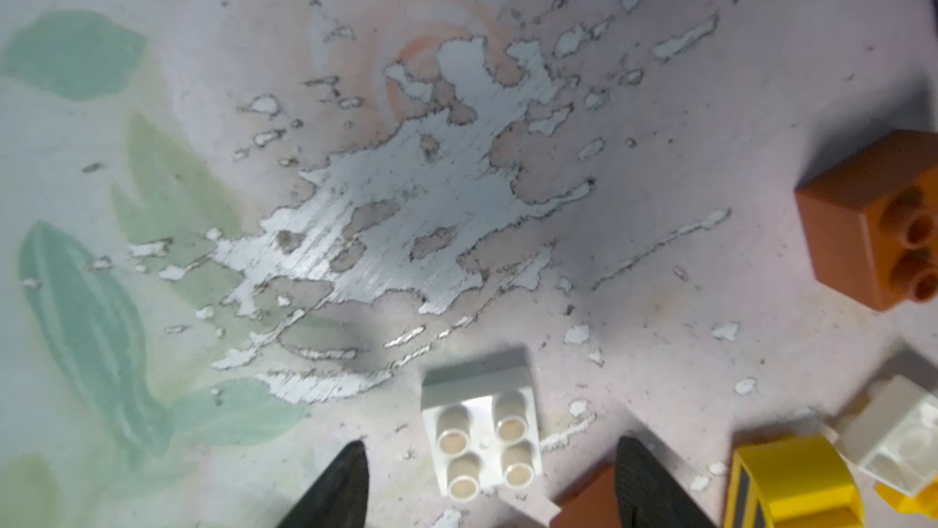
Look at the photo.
Operator: Tap the brown brick near (903,219) on its right side, camera view. Does the brown brick near (903,219) end up farther or closer, relative to the small white brick near (481,444)?
Robot: closer
Operator: If tape were laid horizontally from the left edge of the picture, which would it reach using less tape, the brown brick near (903,219) or the small white brick near (481,444)?
Robot: the small white brick
Operator: If a banner gradually covered the image from the bottom up, which of the brown brick near (903,219) or the small white brick near (481,444) would be hidden first?
Robot: the small white brick
